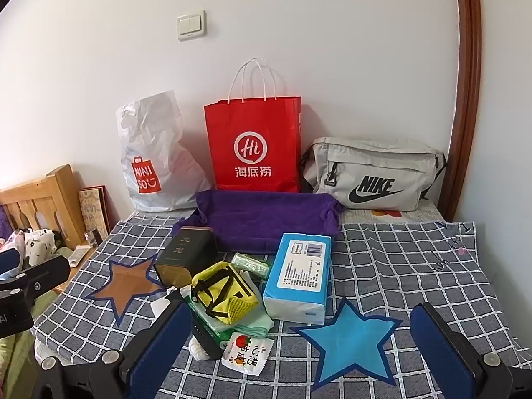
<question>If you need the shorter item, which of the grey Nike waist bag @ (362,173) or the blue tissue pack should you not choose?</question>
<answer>The grey Nike waist bag</answer>
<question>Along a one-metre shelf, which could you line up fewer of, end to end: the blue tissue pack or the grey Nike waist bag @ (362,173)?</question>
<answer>The grey Nike waist bag</answer>
